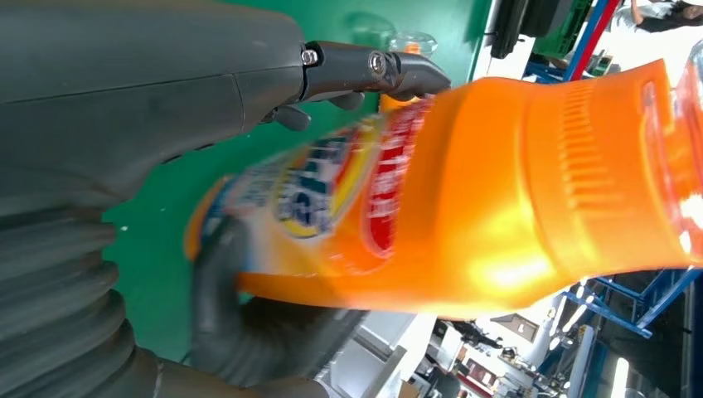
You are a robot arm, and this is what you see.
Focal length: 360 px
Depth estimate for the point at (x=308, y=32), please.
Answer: It's about 38.3 cm away.
